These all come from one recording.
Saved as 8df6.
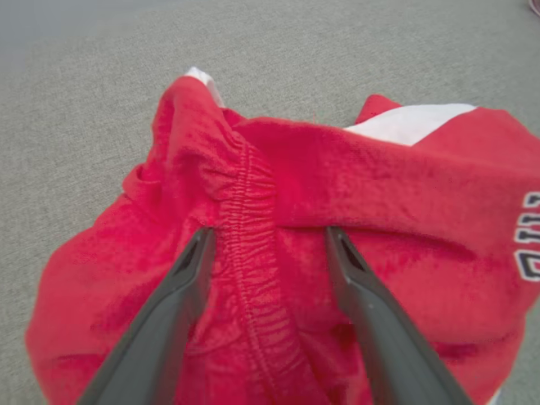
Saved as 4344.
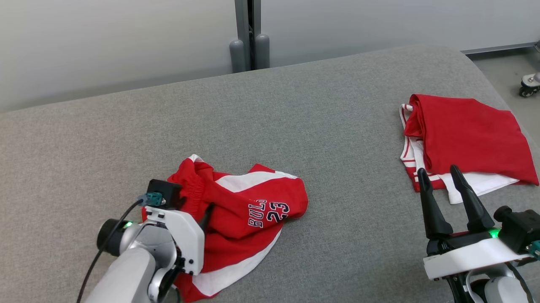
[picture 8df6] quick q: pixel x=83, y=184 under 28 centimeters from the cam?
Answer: Yes.
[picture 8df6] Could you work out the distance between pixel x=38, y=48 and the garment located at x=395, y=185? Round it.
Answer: Approximately 29 centimeters.
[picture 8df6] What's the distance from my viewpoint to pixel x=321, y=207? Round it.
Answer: Approximately 10 centimeters.
